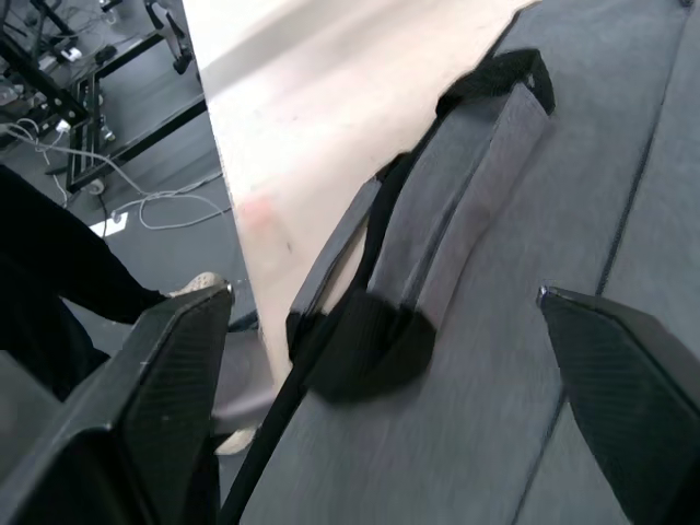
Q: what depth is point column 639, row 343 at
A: 3 in
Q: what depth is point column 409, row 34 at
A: 13 in
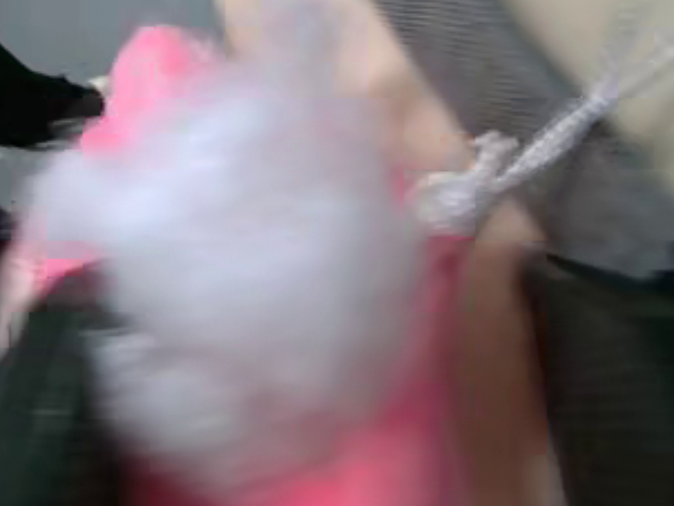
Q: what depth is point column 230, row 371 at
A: 3 in
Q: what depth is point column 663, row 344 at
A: 3 in
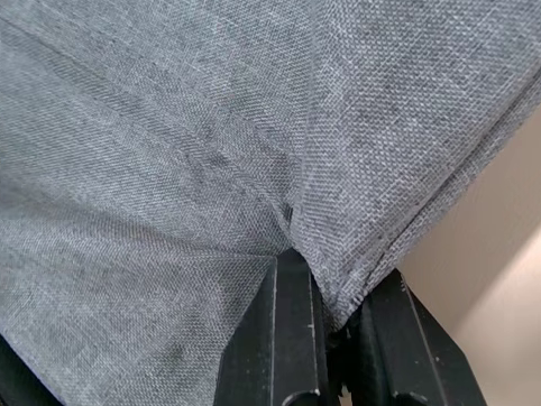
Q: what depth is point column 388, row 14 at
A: 3 in
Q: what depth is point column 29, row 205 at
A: 5 in
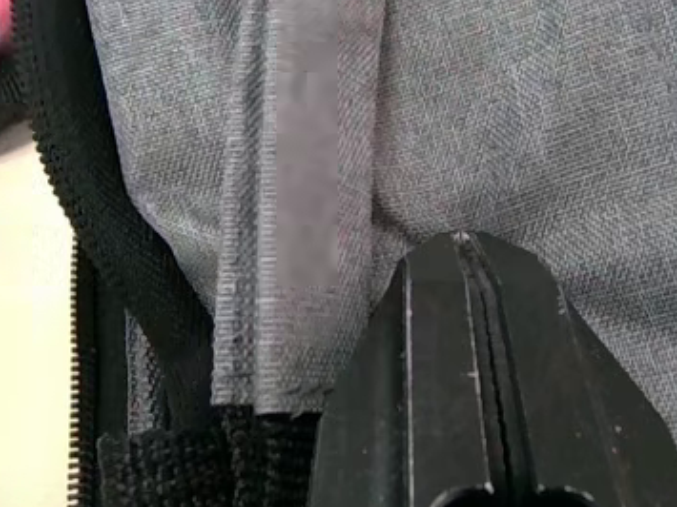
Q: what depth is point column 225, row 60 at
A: 4 in
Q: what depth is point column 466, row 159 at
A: 4 in
